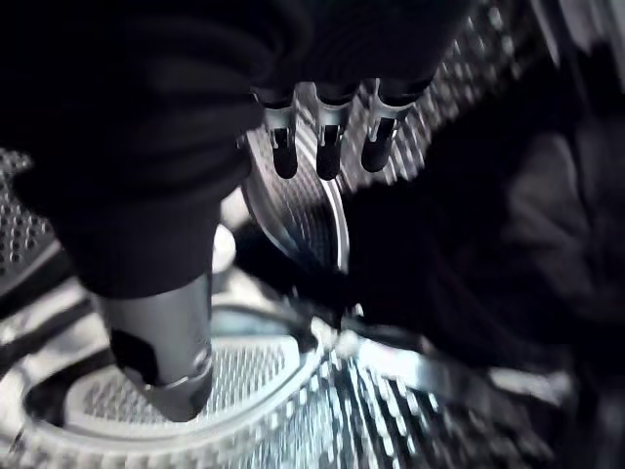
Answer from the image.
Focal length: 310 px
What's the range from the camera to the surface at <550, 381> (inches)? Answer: approx. 7.5 inches
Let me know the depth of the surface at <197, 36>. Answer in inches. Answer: approx. 1.9 inches
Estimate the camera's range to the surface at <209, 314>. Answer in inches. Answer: approx. 3.3 inches
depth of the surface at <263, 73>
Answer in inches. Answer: approx. 2.6 inches
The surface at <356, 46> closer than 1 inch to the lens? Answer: nope
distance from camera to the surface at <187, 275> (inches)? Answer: approx. 2.6 inches
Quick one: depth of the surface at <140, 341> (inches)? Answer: approx. 2.8 inches
